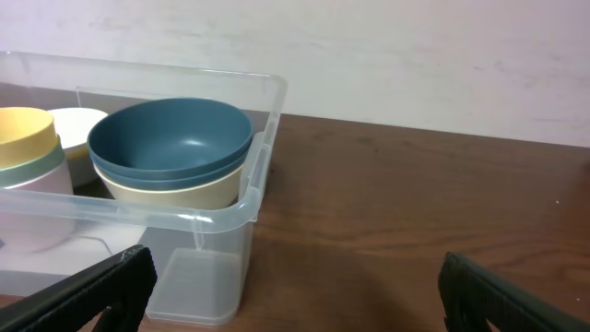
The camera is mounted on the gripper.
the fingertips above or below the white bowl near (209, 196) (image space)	below
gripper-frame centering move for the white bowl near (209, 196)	80 millimetres left / 76 millimetres down
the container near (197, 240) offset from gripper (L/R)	53 millimetres left
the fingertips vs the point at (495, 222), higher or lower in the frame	lower
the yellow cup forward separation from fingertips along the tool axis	181 millimetres
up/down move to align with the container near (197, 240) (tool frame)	35 millimetres down
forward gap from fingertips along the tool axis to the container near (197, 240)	61 millimetres
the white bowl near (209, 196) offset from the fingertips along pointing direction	176 millimetres
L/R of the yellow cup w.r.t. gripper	left
